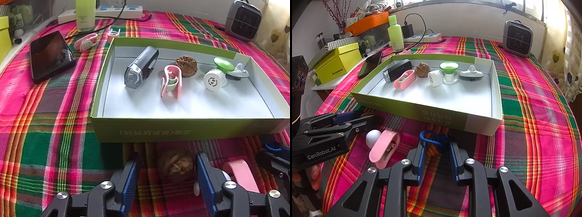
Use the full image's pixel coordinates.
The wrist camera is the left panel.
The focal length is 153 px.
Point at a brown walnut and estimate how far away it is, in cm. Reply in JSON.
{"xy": [176, 166], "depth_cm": 11.3}
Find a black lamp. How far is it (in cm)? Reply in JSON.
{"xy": [140, 67], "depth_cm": 16.2}
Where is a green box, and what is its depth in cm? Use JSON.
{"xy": [192, 128], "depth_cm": 12.8}
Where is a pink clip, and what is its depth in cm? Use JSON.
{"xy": [171, 82], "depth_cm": 18.1}
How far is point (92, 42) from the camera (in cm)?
22.5
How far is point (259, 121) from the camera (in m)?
0.139
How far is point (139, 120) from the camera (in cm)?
10.9
